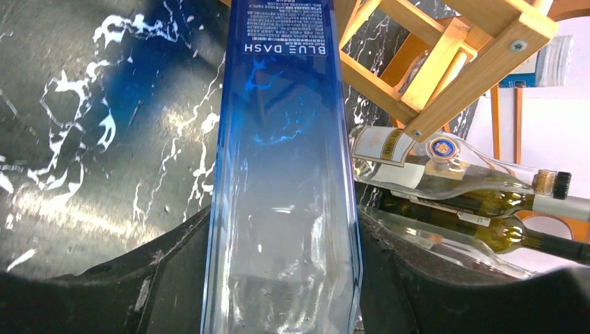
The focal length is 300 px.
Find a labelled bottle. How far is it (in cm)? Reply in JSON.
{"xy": [458, 247], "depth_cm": 43.6}
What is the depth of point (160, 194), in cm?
26.9
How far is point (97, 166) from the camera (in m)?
0.231
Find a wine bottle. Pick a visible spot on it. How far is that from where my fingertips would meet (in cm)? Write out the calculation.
Where the fingertips would meet: at (284, 205), depth: about 14.9 cm
Wine bottle: at (433, 170), depth: about 37.7 cm
Forward = object depth - fingertip depth = 37.7 - 14.9 = 22.8 cm
Right of the fingertips: about 18.3 cm
Down from the fingertips: about -1.8 cm
Total distance = sqrt(forward^2 + right^2 + down^2) = sqrt(22.8^2 + 18.3^2 + (-1.8)^2) = 29.3 cm
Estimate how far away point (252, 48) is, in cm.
14.3
